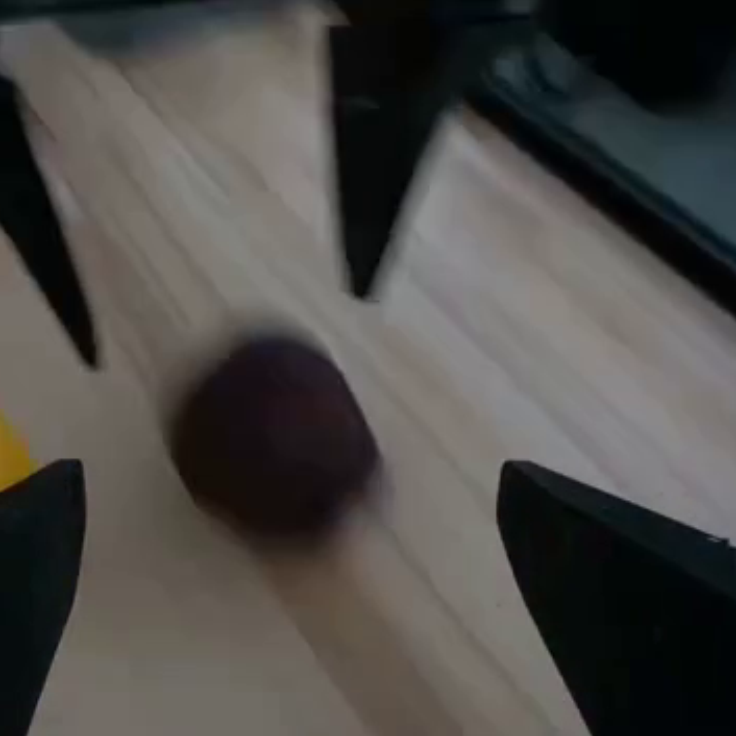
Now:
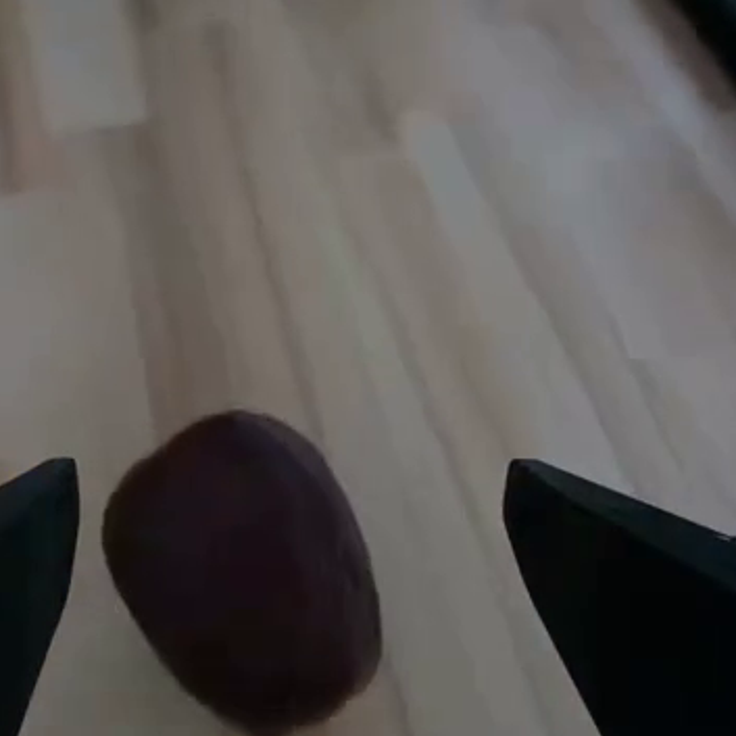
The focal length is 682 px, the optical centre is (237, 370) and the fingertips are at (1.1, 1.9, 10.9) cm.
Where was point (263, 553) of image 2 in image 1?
[302, 429]
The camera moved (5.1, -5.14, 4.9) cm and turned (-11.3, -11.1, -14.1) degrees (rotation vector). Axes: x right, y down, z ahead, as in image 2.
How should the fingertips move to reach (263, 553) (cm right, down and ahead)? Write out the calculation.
Same point in image 1: (302, 429)
Lens distortion: small
Corrected for the turn = (302, 429) rotated by (11.3, 11.1, 14.1) degrees = (438, 326)
Parallax in y = 326 - 553 = -227 px
Pixels from centre = 326 - 370 = -44 px
Depth = (focal length * move down - pixels from centre * move ahead) / parallax = (682 * (-5.14) - (-44) * 4.9) / (-227) = (-3505.48 - (-215.6)) / (-227) = -3289.88 / (-227) = 14.5 cm
Right of the camera = (x - centre x) * depth / focal length = (263 - 237) * 14.5 / 682 = 0.6 cm
Down from the camera = (y - centre y) * depth / focal length = (553 - 370) * 14.5 / 682 = 3.9 cm
From the fingertips = (right, down, depth) - fingertips = (0.6, 3.9, 14.5) - (1.1, 1.9, 10.9) = (-0.5, 2.0, 3.6) cm
Would the fingertips close on that exact spot? no
